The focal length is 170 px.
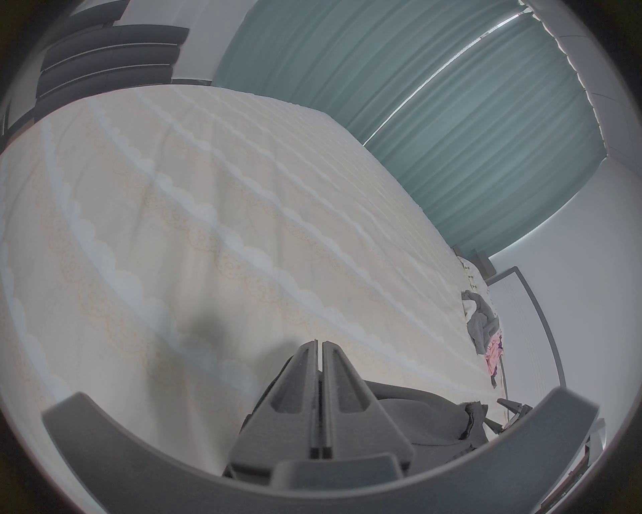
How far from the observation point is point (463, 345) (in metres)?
0.355

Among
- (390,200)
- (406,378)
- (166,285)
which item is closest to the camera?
(166,285)

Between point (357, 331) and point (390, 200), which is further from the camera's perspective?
point (390, 200)

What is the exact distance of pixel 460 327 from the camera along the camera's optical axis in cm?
39.9

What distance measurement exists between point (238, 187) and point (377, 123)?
1.423 meters

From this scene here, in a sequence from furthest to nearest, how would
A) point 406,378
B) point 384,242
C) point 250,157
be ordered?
point 384,242, point 250,157, point 406,378

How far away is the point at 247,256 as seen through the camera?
0.422 ft

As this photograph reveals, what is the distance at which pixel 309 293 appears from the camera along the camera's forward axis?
14.9 centimetres

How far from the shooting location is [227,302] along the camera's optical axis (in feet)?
0.337

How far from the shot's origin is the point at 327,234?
21.0 cm

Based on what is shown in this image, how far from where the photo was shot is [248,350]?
96mm

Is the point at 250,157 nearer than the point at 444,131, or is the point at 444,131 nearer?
the point at 250,157

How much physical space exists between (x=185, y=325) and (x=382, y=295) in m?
0.213

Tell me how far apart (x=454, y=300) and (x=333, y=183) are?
0.537 meters

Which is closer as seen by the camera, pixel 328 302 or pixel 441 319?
pixel 328 302

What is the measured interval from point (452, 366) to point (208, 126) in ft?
1.928

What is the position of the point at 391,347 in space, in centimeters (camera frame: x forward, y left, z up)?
(17.9, -8.2, -10.5)

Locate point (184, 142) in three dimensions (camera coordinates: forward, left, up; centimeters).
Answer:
(14.0, 15.2, 12.8)

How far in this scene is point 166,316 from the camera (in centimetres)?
7.5

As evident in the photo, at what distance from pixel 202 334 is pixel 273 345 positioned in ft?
0.151

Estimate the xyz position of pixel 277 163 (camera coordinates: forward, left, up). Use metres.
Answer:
(0.228, 0.061, 0.135)

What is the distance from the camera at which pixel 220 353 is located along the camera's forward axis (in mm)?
85

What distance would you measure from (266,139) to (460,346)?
2.042ft
